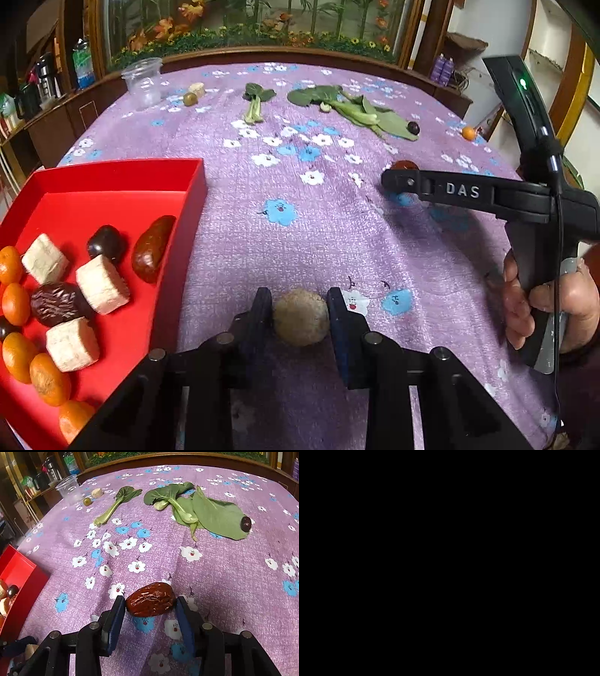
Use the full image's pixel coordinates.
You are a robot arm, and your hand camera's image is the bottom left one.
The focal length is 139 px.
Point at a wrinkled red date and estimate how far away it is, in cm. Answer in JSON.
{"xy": [150, 599], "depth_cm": 11.1}
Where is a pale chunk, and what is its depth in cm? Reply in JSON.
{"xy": [96, 493], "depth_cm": 32.9}
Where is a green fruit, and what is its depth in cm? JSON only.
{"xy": [87, 501], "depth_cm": 30.9}
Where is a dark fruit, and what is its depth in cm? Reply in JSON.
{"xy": [246, 524], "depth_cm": 16.3}
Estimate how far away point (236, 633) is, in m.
0.096
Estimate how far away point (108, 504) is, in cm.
29.1
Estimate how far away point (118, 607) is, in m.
0.100
